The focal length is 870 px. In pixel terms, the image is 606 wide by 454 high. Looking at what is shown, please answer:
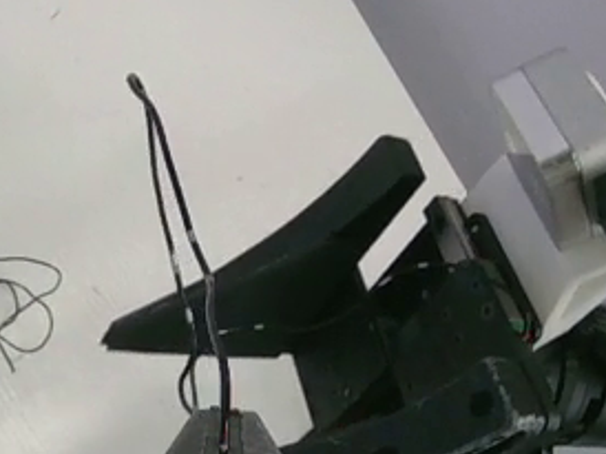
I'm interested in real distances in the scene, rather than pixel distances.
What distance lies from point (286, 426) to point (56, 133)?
0.257 m

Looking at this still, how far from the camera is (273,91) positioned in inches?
28.02

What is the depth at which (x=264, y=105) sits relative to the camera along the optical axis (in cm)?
70.2

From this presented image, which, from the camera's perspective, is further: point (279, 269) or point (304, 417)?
point (304, 417)

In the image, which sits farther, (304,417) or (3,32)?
(304,417)

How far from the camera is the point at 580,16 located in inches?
29.59

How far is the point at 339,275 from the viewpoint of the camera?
0.978 feet

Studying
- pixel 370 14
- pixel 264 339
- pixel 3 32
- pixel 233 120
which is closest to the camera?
pixel 264 339

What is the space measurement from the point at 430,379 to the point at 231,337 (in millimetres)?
70

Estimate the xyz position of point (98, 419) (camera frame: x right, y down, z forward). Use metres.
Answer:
(-0.129, 0.121, 0.530)

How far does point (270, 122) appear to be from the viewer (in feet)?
2.293

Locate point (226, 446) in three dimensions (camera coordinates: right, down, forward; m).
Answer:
(-0.011, 0.031, 0.119)

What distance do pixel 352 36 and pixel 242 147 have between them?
184mm

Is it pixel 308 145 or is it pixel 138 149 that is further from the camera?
pixel 308 145

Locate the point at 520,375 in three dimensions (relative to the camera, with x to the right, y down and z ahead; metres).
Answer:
(0.060, 0.041, 0.243)

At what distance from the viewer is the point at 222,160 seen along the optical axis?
65.6 centimetres

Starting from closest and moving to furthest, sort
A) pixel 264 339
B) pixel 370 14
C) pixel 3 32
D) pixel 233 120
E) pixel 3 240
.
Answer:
pixel 264 339 → pixel 3 240 → pixel 3 32 → pixel 233 120 → pixel 370 14

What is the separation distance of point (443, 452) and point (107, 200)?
1.302 feet

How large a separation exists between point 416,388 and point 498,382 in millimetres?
44

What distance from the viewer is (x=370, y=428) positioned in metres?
0.245

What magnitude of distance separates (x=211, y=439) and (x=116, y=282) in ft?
1.510

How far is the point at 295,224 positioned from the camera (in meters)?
0.299

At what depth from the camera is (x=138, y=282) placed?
1.899 ft
